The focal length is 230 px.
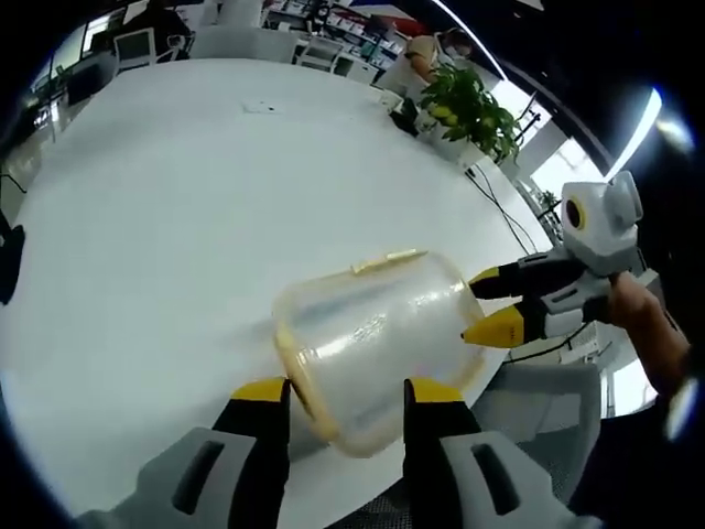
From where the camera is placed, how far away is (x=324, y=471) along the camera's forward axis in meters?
0.14

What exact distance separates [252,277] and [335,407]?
135mm

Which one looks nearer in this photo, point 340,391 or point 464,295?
point 340,391

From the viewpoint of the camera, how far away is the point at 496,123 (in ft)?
1.61

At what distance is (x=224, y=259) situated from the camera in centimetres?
18.9

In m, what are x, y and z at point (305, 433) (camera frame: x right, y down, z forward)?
(-0.033, 0.125, 0.148)

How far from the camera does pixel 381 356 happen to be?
0.13 m

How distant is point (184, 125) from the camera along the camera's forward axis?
246 mm

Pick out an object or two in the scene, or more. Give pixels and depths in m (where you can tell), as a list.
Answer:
- potted green plant [475, 109]: 0.498 m
- yellow latch [387, 260]
- large round white table [166, 211]: 0.180 m

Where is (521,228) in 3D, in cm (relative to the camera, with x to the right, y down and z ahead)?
(73.2, -18.5, 77.7)

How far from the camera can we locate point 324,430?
101 mm

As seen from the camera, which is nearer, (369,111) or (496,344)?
(496,344)

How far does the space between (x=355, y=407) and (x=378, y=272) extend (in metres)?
0.09

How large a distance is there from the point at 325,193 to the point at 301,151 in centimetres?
9.8

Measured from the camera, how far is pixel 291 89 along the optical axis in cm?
46.9

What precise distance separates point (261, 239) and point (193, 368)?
136mm

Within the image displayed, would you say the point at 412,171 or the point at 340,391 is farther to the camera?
the point at 412,171

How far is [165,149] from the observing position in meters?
0.21
